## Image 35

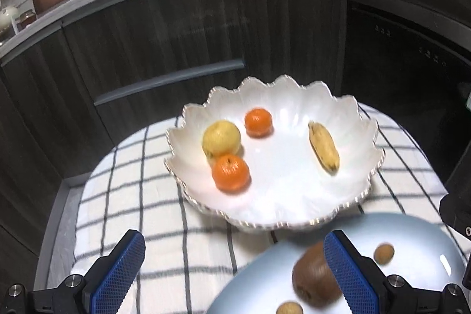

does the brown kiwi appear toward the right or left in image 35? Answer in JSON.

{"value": "right"}

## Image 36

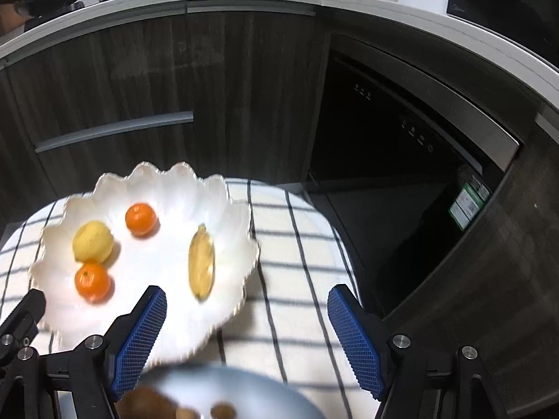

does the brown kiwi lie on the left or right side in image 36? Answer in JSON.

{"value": "left"}

